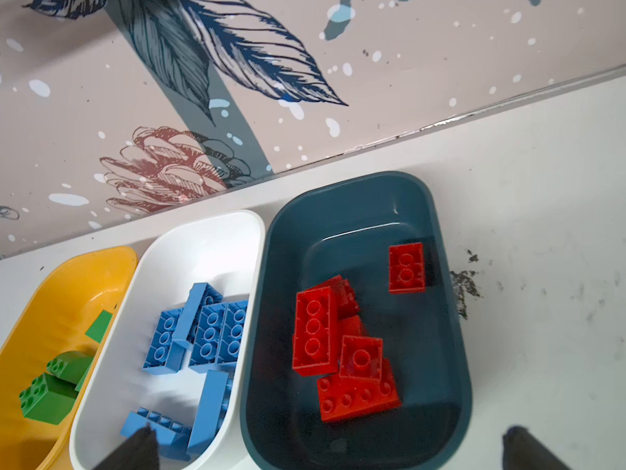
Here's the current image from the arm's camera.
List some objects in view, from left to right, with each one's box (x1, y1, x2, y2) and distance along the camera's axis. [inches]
green toy brick: [19, 373, 77, 424], 14.7 in
green toy brick: [46, 351, 92, 384], 15.8 in
green toy brick: [85, 310, 112, 343], 15.9 in
blue toy brick: [143, 308, 183, 374], 14.4 in
blue toy brick: [173, 283, 222, 351], 15.0 in
blue toy brick: [187, 370, 232, 455], 11.9 in
blue toy brick: [189, 300, 248, 373], 14.4 in
red toy brick: [292, 286, 340, 376], 11.0 in
red toy brick: [309, 275, 359, 319], 12.5 in
red toy brick: [317, 359, 401, 423], 10.9 in
red toy brick: [339, 335, 383, 383], 10.7 in
red toy brick: [389, 242, 426, 294], 12.6 in

